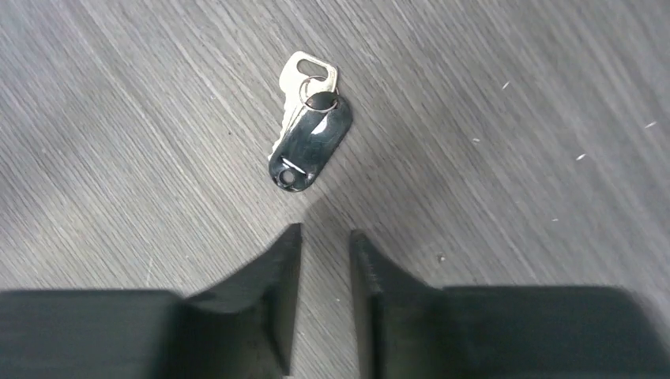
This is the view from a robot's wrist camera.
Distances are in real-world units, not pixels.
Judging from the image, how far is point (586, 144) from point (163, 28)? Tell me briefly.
0.191m
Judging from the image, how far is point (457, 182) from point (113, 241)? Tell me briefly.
0.173m
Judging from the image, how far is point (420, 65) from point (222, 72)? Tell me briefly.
0.088m
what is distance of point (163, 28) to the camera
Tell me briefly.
Approximately 0.156m.
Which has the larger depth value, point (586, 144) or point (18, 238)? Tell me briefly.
It's point (18, 238).
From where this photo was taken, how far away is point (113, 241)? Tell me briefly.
Approximately 0.177m.
